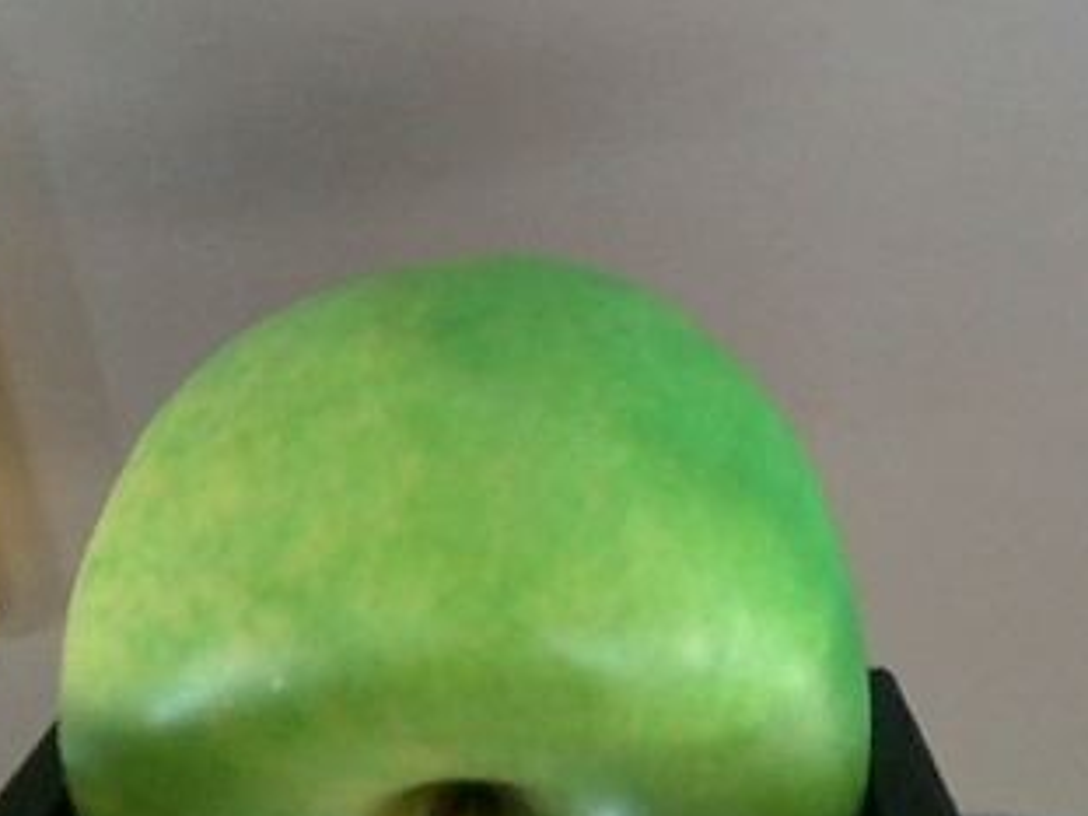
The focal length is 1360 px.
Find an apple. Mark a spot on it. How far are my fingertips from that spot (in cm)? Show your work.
Where the fingertips would meet: pixel (489, 716), depth ≈ 16.4 cm
Apple: pixel (467, 723), depth ≈ 10.8 cm
Ahead = object depth - fingertip depth = 10.8 - 16.4 = -5.6 cm
Right of the fingertips ≈ 0.2 cm
Down from the fingertips ≈ -2.0 cm
Straight-line distance = sqrt(ahead^2 + right^2 + down^2) = sqrt((-5.6)^2 + 0.2^2 + (-2.0)^2) = 5.9 cm
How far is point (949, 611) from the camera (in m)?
0.505
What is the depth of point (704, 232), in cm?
44.8
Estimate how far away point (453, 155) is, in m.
0.446
